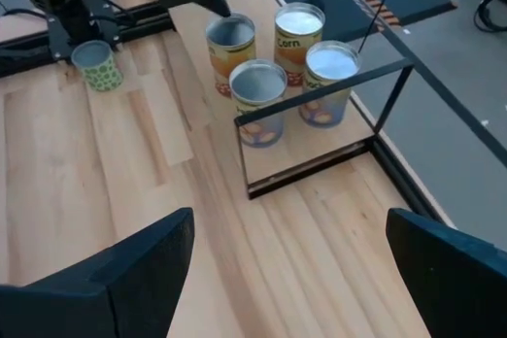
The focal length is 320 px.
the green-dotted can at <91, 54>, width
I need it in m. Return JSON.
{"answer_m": 0.058}
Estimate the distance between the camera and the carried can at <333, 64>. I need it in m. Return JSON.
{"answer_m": 0.386}
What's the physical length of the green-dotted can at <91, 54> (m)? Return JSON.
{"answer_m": 0.082}
